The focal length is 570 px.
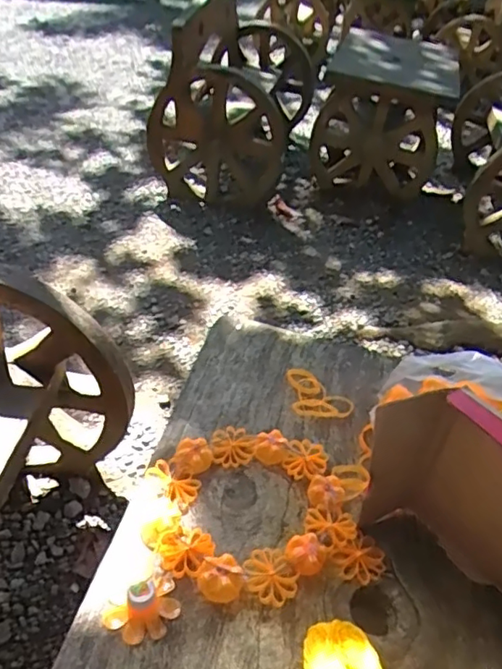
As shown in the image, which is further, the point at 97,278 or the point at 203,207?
the point at 203,207

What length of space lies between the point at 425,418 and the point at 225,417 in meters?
0.374

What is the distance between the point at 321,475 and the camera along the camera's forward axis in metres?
0.746

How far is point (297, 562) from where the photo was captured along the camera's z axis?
25.27 inches

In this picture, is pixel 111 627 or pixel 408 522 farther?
pixel 408 522

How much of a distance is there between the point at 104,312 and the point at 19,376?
102.3 cm

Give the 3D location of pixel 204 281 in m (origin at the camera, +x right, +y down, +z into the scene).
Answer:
(-0.201, -0.229, 2.494)

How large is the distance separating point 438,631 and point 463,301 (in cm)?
205.7

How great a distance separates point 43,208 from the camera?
2689 millimetres

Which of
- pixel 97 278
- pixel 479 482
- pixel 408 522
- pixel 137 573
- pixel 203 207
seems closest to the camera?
pixel 479 482

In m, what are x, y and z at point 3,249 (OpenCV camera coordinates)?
(-0.997, -0.343, 2.354)

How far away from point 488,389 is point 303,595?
41.0 cm

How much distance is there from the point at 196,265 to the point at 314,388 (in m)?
1.810

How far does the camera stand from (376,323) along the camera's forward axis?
234.0cm

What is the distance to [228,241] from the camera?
2810 mm

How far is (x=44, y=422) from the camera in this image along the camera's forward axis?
4.494 feet

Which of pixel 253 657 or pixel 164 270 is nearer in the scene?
pixel 253 657

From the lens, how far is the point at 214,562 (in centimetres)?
62.6

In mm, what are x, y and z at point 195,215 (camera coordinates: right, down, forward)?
(-276, -599, 2912)

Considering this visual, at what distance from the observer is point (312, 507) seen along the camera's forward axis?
709 millimetres

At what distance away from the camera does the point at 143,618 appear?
23.55 inches

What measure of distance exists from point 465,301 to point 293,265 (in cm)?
80.4

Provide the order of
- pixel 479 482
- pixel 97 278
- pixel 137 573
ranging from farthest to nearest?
1. pixel 97 278
2. pixel 137 573
3. pixel 479 482
